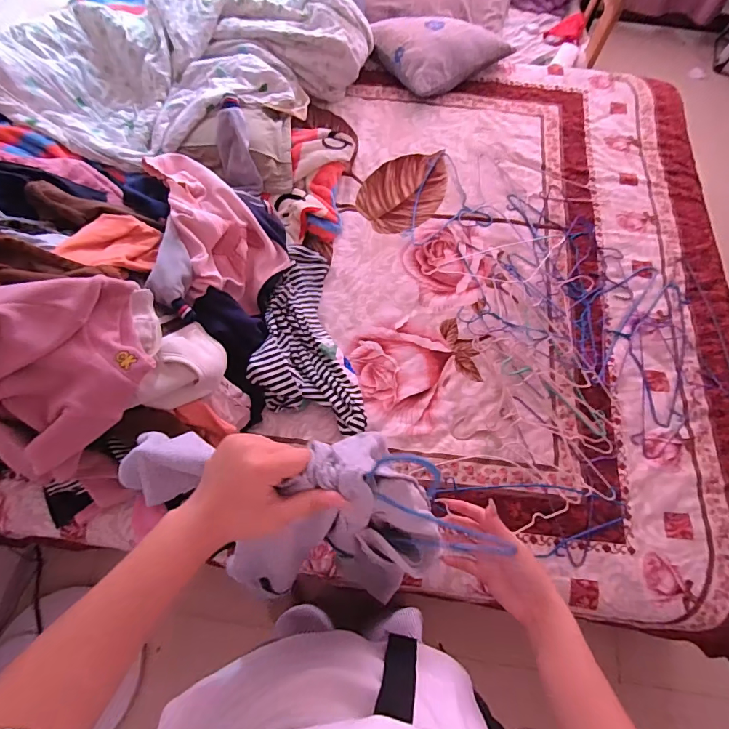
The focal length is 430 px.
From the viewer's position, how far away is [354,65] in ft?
4.60

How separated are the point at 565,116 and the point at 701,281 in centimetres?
72.1

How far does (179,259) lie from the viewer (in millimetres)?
873

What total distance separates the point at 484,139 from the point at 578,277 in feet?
1.94

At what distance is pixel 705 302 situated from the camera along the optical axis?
4.041ft

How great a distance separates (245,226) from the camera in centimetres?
101.6

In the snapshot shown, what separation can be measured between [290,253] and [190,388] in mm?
468

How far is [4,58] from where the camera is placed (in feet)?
3.81

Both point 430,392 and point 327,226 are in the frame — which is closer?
point 430,392

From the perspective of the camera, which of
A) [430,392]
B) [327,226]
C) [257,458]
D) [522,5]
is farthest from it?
[522,5]

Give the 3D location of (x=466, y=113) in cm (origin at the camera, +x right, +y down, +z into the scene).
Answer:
(35.3, -87.2, 151.5)

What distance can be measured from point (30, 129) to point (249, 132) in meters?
0.58

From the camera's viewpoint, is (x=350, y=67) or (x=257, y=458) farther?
(x=350, y=67)

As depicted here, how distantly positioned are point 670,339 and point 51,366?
140.8 centimetres

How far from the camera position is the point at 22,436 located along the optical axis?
0.72 m

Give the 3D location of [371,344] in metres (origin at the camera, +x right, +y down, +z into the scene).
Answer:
(0.015, -0.052, 1.105)

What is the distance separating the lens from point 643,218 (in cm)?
135.0

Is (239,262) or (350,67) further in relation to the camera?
(350,67)

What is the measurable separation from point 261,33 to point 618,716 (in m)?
1.73

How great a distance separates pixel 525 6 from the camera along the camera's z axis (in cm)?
191.3

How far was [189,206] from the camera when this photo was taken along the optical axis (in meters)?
0.92

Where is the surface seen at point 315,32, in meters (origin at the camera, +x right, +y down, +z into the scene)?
(-0.157, -1.041, 1.356)

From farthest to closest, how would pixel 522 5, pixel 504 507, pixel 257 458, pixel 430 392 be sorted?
1. pixel 522 5
2. pixel 430 392
3. pixel 504 507
4. pixel 257 458
